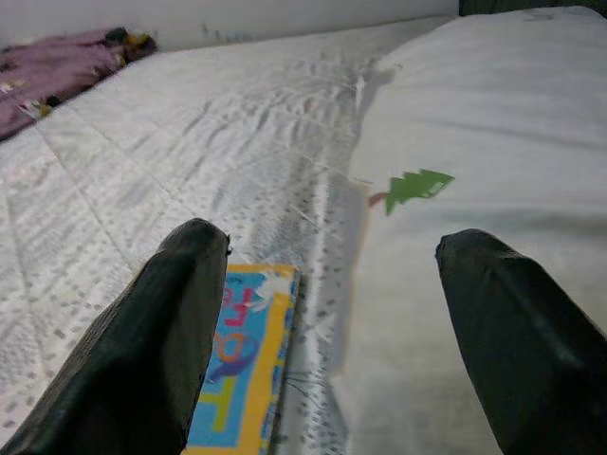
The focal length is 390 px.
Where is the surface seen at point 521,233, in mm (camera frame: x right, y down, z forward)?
(105, 4, 186)

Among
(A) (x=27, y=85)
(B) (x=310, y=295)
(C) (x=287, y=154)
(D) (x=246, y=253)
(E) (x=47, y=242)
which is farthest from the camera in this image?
(A) (x=27, y=85)

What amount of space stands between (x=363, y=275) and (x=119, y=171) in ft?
1.78

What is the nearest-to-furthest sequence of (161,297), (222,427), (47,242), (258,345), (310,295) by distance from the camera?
(161,297) < (222,427) < (258,345) < (310,295) < (47,242)

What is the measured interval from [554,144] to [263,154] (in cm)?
46.0

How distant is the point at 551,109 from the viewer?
9.06 inches

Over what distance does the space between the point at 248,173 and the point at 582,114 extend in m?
0.43

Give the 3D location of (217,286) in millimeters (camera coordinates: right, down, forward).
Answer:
(-21, 15, 95)

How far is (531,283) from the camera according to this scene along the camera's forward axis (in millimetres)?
70

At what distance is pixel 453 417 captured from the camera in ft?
0.59

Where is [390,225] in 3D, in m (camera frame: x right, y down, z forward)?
(0.053, 0.000, 0.237)

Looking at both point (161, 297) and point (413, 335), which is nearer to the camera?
point (161, 297)

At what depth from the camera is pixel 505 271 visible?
7.4 centimetres

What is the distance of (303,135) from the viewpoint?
2.161ft

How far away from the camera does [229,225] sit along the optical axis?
0.47m

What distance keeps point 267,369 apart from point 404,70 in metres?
0.31

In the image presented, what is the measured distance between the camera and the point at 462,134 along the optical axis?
25.1 cm

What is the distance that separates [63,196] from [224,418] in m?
0.48

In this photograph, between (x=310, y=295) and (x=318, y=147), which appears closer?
(x=310, y=295)

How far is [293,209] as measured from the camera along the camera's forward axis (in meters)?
0.48

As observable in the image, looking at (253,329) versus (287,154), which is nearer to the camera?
(253,329)

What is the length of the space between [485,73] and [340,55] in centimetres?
81.2

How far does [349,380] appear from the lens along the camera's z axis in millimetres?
219
